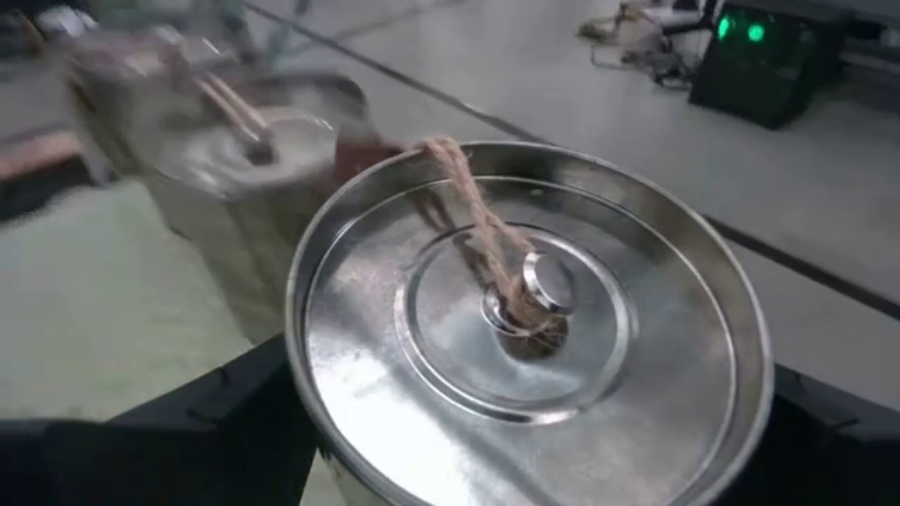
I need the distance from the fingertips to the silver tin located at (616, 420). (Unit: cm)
4.2

